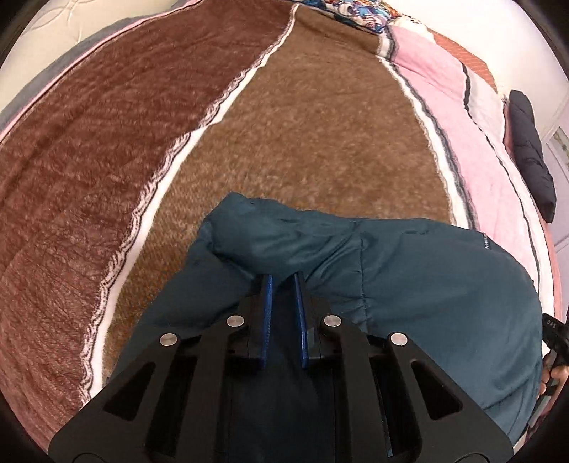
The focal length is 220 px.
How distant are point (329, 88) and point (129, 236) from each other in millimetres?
305

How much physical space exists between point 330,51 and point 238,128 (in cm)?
40.6

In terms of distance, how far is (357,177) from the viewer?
185 mm

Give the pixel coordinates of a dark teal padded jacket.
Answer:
[409, 278]

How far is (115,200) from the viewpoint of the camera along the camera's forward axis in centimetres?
12.8

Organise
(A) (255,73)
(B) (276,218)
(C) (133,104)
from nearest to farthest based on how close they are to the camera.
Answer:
(B) (276,218), (C) (133,104), (A) (255,73)

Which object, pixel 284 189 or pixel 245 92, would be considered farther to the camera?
pixel 245 92

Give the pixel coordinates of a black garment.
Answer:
[530,150]

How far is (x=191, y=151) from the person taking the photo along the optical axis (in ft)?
0.529

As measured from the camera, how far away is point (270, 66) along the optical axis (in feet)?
0.872

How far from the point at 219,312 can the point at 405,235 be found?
149mm

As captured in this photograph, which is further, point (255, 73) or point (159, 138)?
point (255, 73)

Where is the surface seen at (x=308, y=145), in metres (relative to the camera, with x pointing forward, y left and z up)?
(0.191, -0.024, 0.078)

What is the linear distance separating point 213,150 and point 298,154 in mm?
74

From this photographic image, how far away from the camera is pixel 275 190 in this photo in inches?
6.28

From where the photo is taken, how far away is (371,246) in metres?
0.144

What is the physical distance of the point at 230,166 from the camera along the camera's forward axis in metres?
0.161

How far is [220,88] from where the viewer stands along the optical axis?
0.212 metres

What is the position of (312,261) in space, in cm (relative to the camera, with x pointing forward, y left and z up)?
(12.9, -1.8, -2.0)
